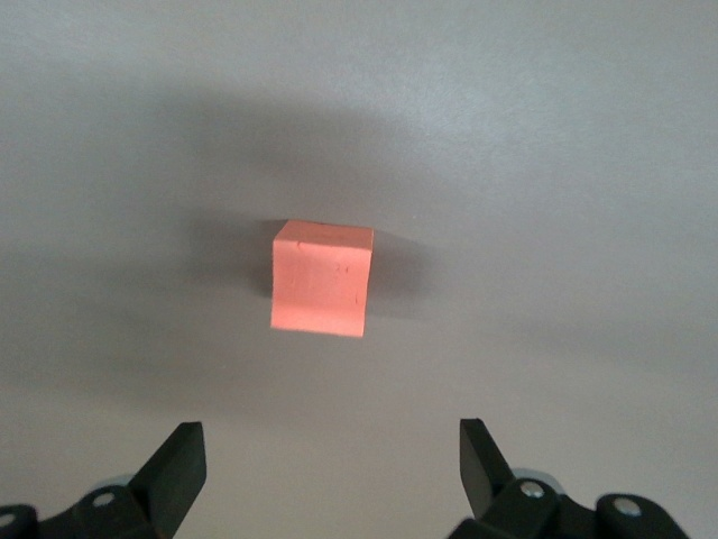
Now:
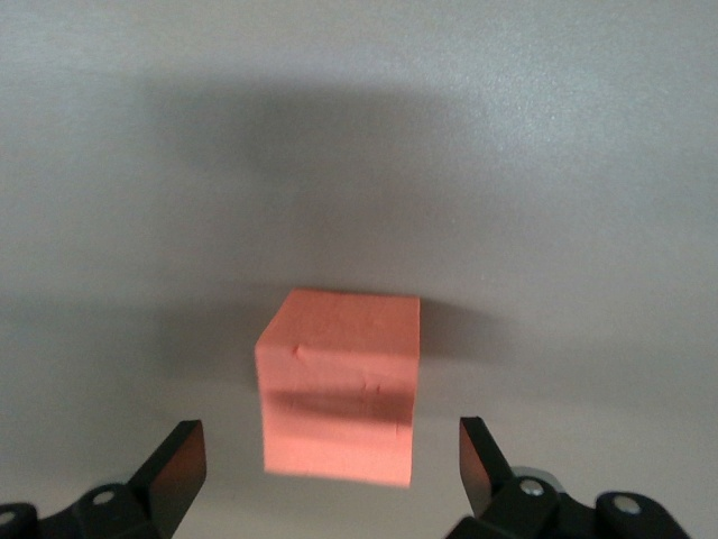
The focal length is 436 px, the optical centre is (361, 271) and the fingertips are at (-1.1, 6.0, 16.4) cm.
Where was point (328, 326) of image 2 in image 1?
[316, 236]
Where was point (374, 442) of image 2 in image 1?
[341, 307]
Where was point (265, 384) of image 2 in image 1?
[277, 266]
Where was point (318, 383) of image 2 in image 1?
[310, 266]
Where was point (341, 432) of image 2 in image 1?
[322, 301]
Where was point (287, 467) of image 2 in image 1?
[285, 326]
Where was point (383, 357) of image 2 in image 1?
[350, 249]
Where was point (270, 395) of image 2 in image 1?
[280, 274]
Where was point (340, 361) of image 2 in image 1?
[325, 252]
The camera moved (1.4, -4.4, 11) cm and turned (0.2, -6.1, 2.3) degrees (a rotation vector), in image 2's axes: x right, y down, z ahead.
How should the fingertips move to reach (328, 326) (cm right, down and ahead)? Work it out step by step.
Match in image 1: (316, 236)
Lens distortion: small
With the camera's turn undone = (316, 236) rotated by (-0.2, 6.1, -2.3) degrees = (361, 239)
Parallax in y = 239 - 326 = -87 px
Pixels from centre = 239 - 271 = -32 px
Depth = (focal length · move down - pixels from centre · move ahead) / parallax = (436 · (-4.4) - (-32) · 11) / (-87) = (-1918.4 - (-352)) / (-87) = -1566.4 / (-87) = 18.0 cm
Right of the camera = (x - centre x) · depth / focal length = (328 - 361) · 18.0 / 436 = -1.4 cm
Down from the camera = (y - centre y) · depth / focal length = (326 - 271) · 18.0 / 436 = 2.3 cm
From the fingertips = (right, down, depth) - fingertips = (-1.4, 2.3, 18.0) - (-1.1, 6.0, 16.4) = (-0.3, -3.7, 1.6) cm
Between the fingers? no
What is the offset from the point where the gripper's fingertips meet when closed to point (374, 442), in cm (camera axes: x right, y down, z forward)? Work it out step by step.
Match in image 1: (341, 307)
Lens distortion: small
With the camera's turn undone = (341, 307) rotated by (-0.2, 6.1, -2.3) degrees = (389, 308)
Parallax in y = 308 - 442 = -134 px
Pixels from centre = 308 - 271 = 37 px
Depth = (focal length · move down - pixels from centre · move ahead) / parallax = (436 · (-4.4) - 37 · 11) / (-134) = (-1918.4 - 407) / (-134) = -2325.4 / (-134) = 17.4 cm
Right of the camera = (x - centre x) · depth / focal length = (374 - 361) · 17.4 / 436 = 0.5 cm
Down from the camera = (y - centre y) · depth / focal length = (442 - 271) · 17.4 / 436 = 6.8 cm
From the fingertips = (right, down, depth) - fingertips = (0.5, 6.8, 17.4) - (-1.1, 6.0, 16.4) = (1.6, 0.8, 1.0) cm
Between the fingers? maybe
